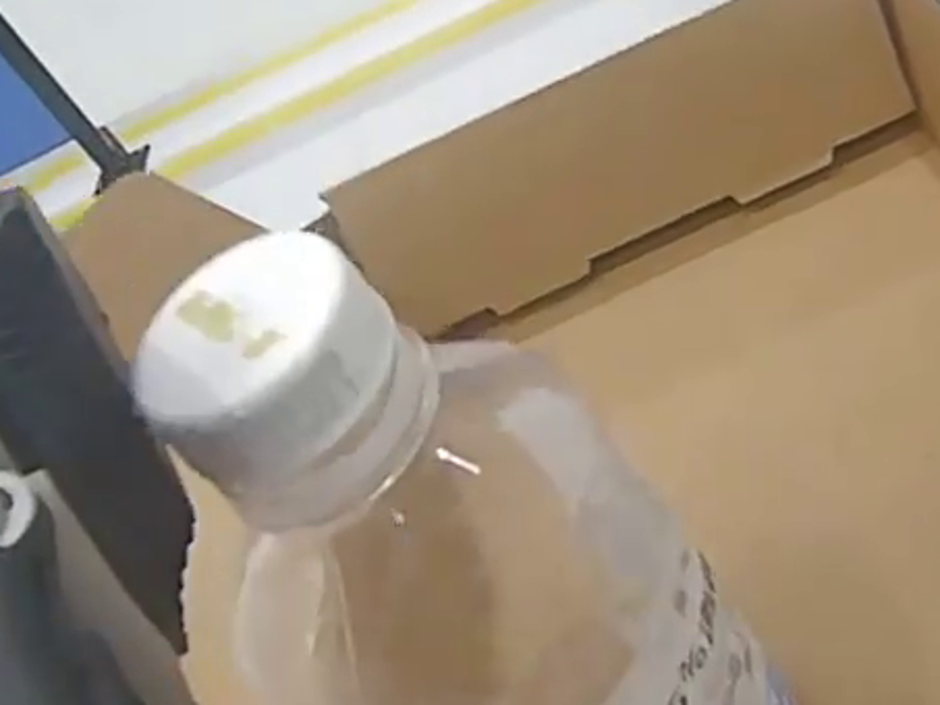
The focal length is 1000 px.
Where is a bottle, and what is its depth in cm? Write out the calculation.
Location: (474, 606)
Endpoints: (270, 703), (605, 434)
Size in the image = sqrt((605 - 270)^2 + (703 - 434)^2) = 430 px
Real size: about 6.1 cm
Distance from the camera = focal length * real size / size in the image = 1000 * 6.1 / 430 = 14.2 cm
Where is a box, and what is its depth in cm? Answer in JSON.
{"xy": [797, 233], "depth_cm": 34.2}
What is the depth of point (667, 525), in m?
0.15
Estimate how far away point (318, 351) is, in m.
0.11
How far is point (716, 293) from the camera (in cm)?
33.7
